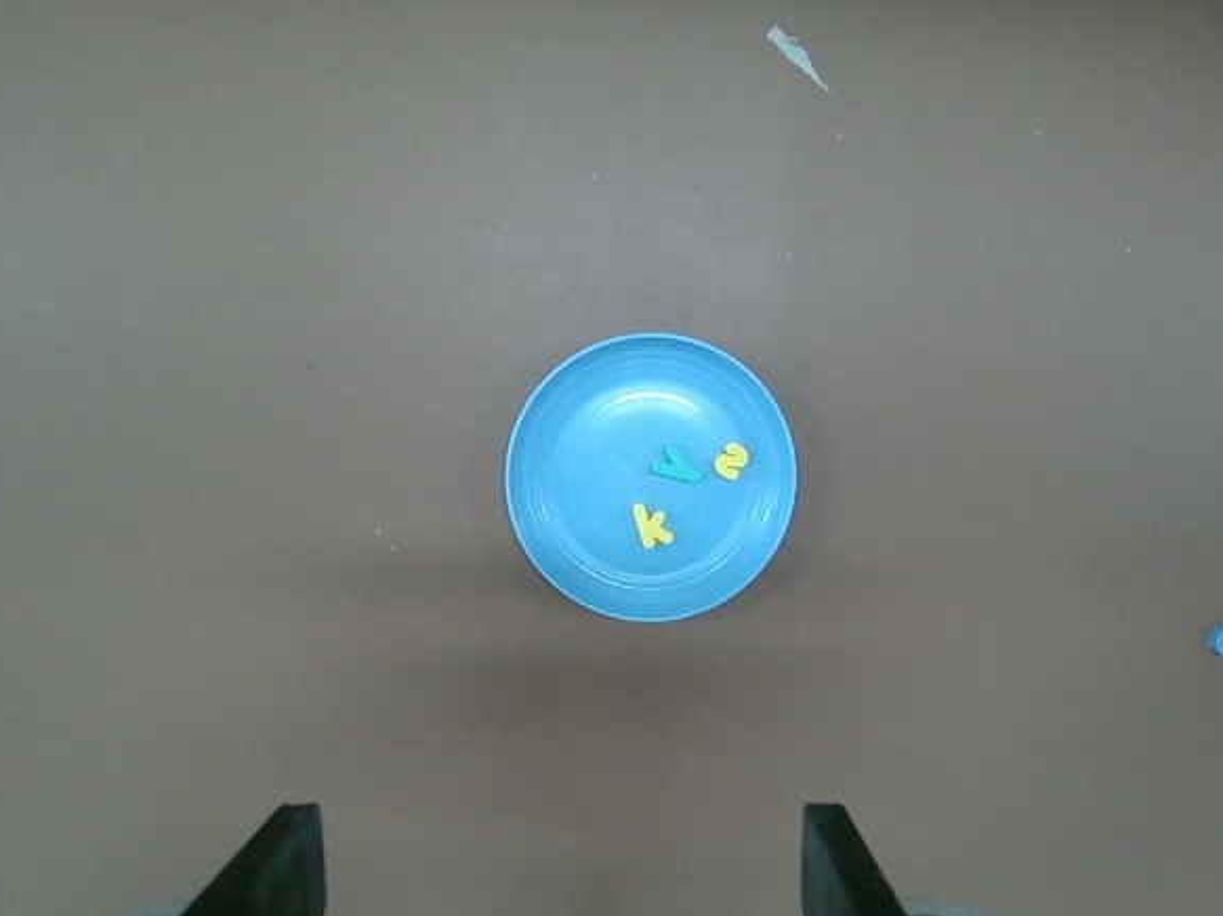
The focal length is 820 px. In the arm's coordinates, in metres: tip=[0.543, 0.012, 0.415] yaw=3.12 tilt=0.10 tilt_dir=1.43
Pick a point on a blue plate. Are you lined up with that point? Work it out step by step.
Blue plate: pixel (648, 452)
Going straight down, the gripper lands at: (607, 494)
Gap right in the image ≈ 0.028 m
Gap up in the image ≈ 0.028 m
Image right, in the arm's axes = (cos(yaw), sin(yaw)) = (cos(3.12), sin(3.12)) = (-1.000, 0.022)
Image up, in the arm's axes = (-sin(yaw), cos(yaw)) = (-0.022, -1.000)
Move = gap right × image right + gap up × image up = 0.028 × (-1.000, 0.022) + 0.028 × (-0.022, -1.000) = (-0.029, -0.027) m
Goal = tip + move = (0.543, 0.012) + (-0.029, -0.027) = (0.514, -0.015) m
Length of the move = √((-0.029)² + (-0.027)²) = 0.040 m
Lined up (within 0.02 m)? 0.040 ≥ 0.02, so no
